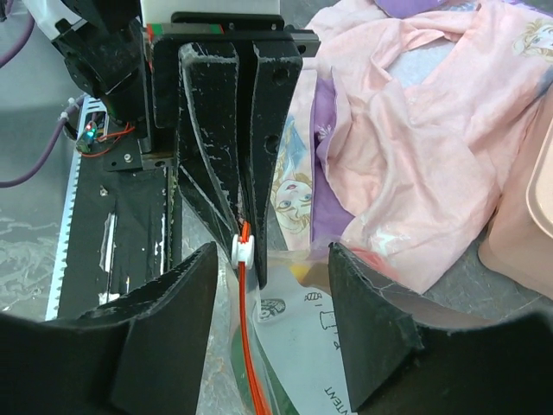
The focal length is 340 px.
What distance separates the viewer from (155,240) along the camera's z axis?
393 millimetres

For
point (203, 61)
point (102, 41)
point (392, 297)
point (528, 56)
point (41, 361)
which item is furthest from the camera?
point (528, 56)

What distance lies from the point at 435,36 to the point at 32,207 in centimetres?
58.9

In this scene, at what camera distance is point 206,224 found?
20.0 cm

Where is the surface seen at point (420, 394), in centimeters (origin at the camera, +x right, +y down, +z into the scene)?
(2.7, 3.5, 6.3)

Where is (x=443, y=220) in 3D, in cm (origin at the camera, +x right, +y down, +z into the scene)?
(17.1, 1.2, 34.4)

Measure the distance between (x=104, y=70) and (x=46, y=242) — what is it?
0.697 feet

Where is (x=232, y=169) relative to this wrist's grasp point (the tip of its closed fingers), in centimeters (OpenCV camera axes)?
(-1.9, -3.5, 1.0)

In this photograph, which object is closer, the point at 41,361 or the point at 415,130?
the point at 41,361

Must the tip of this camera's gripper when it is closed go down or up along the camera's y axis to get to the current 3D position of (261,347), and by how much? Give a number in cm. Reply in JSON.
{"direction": "down", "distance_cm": 5.9}

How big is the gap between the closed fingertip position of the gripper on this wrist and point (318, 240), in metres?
0.231

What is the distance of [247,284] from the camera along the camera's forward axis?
18.0cm

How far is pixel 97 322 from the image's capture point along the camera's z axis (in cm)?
6.4

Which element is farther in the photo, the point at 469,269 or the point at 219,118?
the point at 469,269

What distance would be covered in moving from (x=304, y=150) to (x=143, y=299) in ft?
1.104

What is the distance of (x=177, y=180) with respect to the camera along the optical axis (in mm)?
202

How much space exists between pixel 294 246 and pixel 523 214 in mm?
208

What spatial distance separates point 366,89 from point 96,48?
32.7cm

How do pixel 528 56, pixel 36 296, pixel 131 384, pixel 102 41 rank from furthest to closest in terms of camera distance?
pixel 528 56 > pixel 36 296 > pixel 102 41 > pixel 131 384

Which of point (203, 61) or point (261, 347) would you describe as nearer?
point (203, 61)

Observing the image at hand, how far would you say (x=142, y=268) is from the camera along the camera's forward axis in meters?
0.379

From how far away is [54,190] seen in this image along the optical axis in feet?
1.402

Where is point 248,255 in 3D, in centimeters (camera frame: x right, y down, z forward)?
(-1.4, 2.3, 16.9)

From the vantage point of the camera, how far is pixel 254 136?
0.512 ft

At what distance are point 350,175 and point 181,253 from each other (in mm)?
217

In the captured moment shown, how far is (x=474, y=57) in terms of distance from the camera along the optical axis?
1.518 feet

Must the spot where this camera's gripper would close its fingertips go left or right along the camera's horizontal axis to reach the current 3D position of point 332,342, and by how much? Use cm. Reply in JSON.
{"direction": "right", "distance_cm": 3.3}
